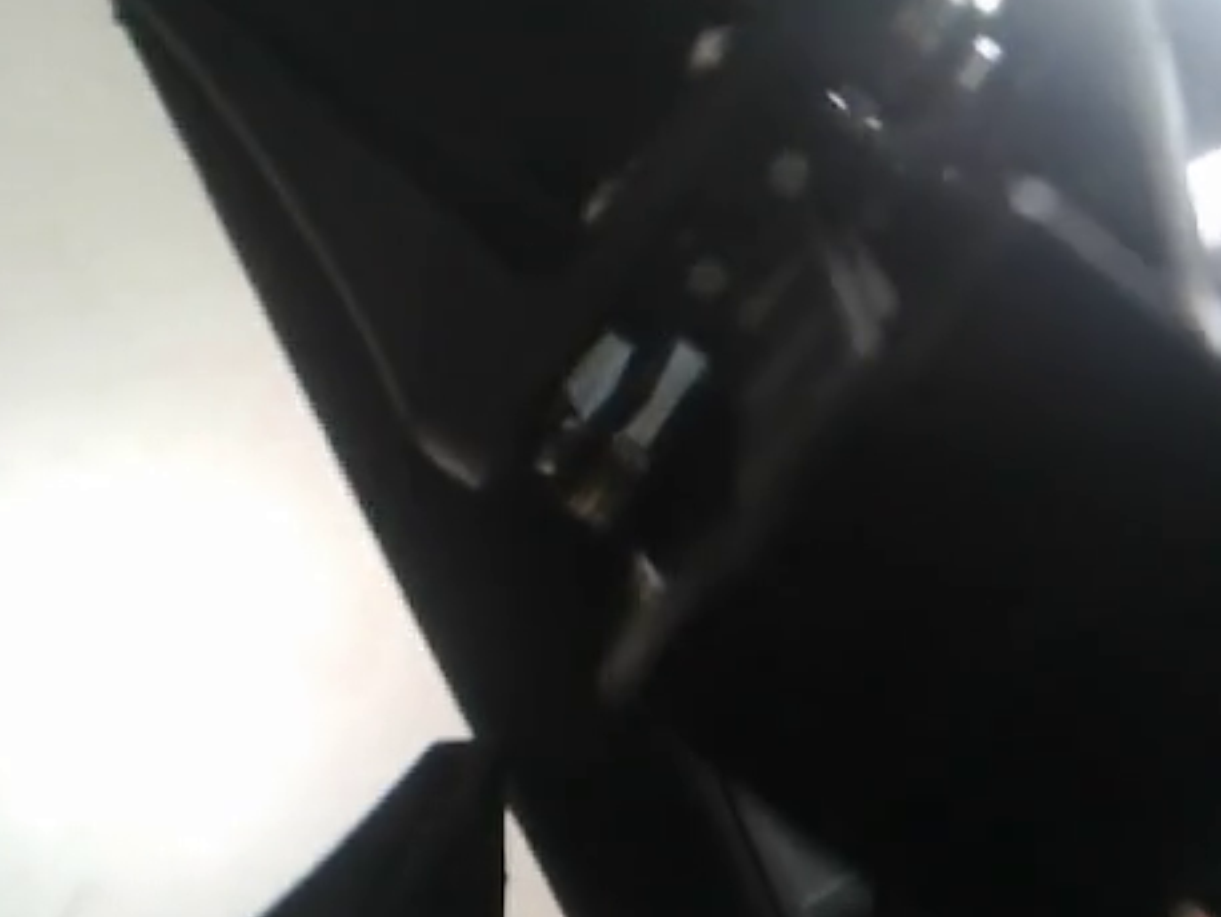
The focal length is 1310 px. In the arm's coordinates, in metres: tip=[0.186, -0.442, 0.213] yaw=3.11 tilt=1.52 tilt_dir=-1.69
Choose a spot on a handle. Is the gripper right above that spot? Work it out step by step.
Handle: at (641, 889)
Going straight down, the gripper lands: below the image
Gap right in the image ≈ -0.008 m
Gap up in the image ≈ -0.012 m (measured parallel to the ground, though from here the point appears above the landing spot)
Image right, in the arm's axes = (cos(yaw), sin(yaw)) = (cos(3.11), sin(3.11)) = (-1.000, 0.032)
Image up, in the arm's axes = (-sin(yaw), cos(yaw)) = (-0.032, -1.000)
Move = gap right × image right + gap up × image up = -0.008 × (-1.000, 0.032) + (-0.012) × (-0.032, -1.000) = (0.008, 0.012) m
Goal = tip + move = (0.186, -0.442) + (0.008, 0.012) = (0.194, -0.430) m
Distance to move = √(0.008² + 0.012²) = 0.014 m
Lined up (within 0.02 m)? 0.014 < 0.02, so yes
